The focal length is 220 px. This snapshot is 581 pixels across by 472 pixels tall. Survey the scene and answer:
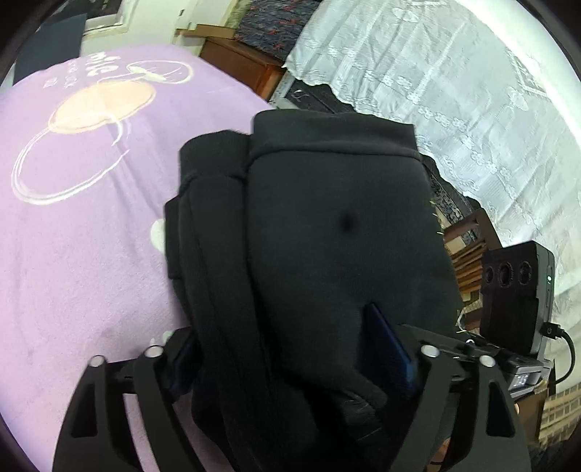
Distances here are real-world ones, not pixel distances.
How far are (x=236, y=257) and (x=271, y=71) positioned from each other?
1008 millimetres

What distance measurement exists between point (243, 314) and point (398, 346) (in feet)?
0.199

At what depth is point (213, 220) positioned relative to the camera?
9.6cm

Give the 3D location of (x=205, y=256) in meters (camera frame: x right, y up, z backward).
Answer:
(-0.036, -0.004, -0.089)

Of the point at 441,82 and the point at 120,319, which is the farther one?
the point at 441,82

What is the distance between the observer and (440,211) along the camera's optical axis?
66.4cm

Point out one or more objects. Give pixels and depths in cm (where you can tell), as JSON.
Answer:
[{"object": "purple bed cover", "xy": [73, 236]}, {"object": "folded black sweatshirt", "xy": [327, 236]}, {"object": "white lace curtain", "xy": [454, 91]}, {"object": "wooden cabinet", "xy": [243, 62], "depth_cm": 76.0}]

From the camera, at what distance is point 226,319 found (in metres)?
0.081

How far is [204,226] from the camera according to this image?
94 mm

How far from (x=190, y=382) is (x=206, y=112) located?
0.251 m

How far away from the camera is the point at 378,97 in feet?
1.740

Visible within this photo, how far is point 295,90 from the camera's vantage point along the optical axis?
2.634ft

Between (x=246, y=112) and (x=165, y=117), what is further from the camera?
(x=246, y=112)

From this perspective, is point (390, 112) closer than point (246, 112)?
No

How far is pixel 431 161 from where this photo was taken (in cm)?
59.8

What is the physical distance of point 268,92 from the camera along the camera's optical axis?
85.2 centimetres

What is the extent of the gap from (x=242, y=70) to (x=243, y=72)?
0.053ft

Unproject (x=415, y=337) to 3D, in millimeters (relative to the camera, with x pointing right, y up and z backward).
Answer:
(50, -36, -74)
